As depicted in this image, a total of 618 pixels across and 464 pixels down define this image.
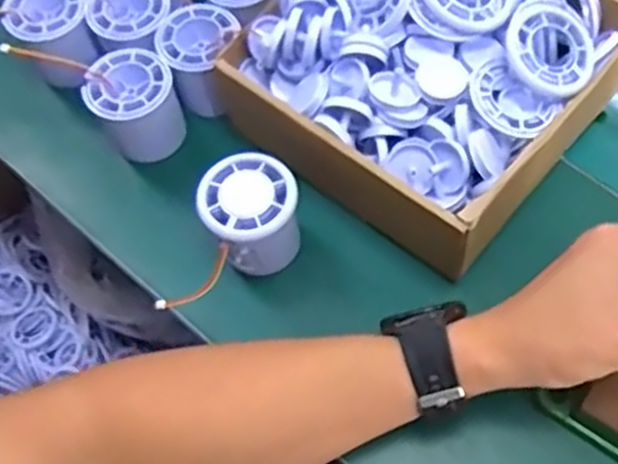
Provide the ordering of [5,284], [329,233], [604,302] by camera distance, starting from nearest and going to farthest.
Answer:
[604,302]
[329,233]
[5,284]

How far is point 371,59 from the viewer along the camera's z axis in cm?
45.2

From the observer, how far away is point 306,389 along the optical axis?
383 mm

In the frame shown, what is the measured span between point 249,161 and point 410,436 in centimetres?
18.7

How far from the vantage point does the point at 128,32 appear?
20.10 inches

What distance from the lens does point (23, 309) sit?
91.1cm

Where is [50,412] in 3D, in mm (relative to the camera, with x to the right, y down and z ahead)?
(-123, 88, 363)

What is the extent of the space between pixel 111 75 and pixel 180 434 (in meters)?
0.239

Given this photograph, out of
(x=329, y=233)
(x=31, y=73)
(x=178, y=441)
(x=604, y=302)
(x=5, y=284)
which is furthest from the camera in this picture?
(x=5, y=284)

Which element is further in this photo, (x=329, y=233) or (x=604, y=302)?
(x=329, y=233)

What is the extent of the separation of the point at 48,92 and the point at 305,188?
0.211 m

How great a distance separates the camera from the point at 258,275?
46.9 centimetres

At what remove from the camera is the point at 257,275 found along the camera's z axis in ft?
1.545

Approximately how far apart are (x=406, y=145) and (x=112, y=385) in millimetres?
209

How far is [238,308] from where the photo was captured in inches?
18.75

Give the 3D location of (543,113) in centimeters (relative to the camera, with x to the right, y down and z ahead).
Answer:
(14.0, -7.1, 43.7)

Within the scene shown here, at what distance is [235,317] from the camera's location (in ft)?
1.561

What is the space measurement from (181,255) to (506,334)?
0.218 m

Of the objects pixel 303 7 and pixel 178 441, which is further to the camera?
pixel 303 7

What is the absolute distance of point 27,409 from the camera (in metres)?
0.361

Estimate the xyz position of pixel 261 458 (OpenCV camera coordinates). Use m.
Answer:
(-0.025, 0.120, 0.387)

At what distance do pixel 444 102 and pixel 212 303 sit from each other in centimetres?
19.0

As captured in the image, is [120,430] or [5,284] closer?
[120,430]
